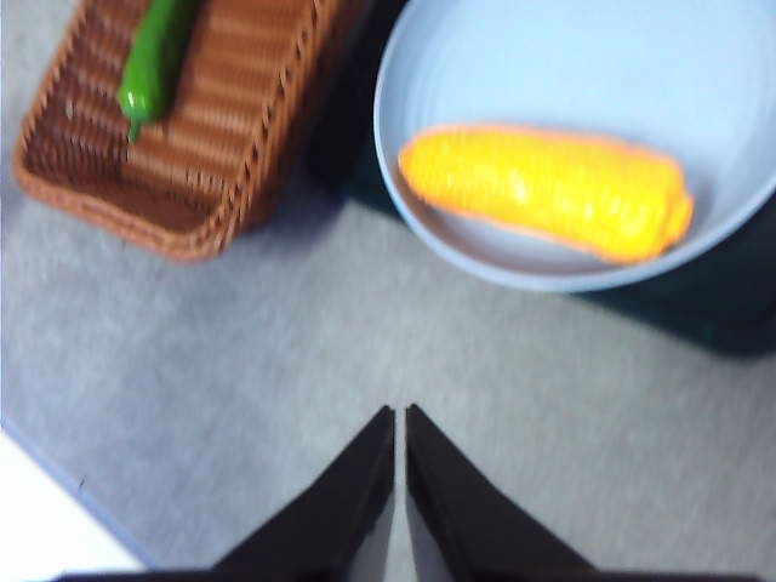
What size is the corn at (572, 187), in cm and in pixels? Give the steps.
True size ≈ 12.9 cm
Edge pixels: (415, 138), (688, 224)
Apparent size = √((688 - 415)² + (224 - 138)²) = 286 px
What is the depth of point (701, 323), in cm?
23.8
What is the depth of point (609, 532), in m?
0.238
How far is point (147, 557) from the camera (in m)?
0.324
